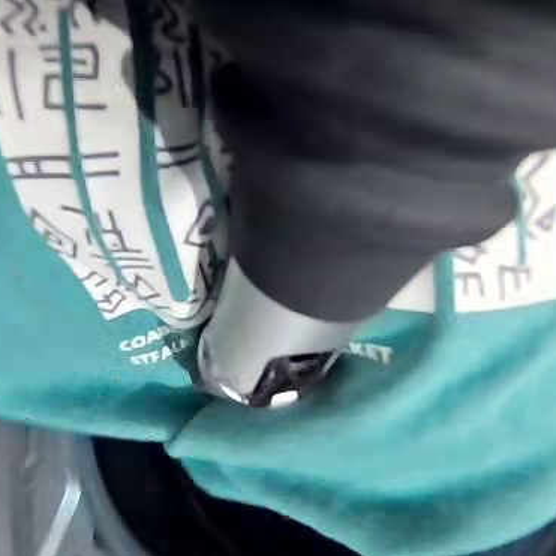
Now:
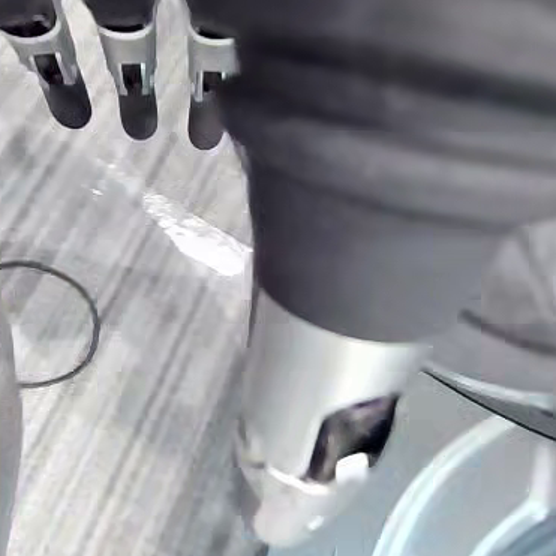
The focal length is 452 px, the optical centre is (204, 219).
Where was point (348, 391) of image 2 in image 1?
on the gripper
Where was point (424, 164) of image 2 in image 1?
moved
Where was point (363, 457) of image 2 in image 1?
on the gripper
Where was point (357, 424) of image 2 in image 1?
on the gripper
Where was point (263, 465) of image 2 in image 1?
on the gripper
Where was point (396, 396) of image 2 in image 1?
on the gripper
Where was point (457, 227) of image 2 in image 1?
on the gripper
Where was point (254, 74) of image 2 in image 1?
on the gripper
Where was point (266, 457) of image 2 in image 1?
on the gripper
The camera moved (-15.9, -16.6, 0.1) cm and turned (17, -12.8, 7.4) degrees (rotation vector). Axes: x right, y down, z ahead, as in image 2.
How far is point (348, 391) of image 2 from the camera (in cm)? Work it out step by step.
Same point in image 1: it moves with the camera, so can't triangulate
Depth ≈ 8.2 cm
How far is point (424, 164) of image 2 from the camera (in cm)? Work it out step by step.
Same point in image 1: it moved, so can't triangulate
Depth ≈ 5.7 cm
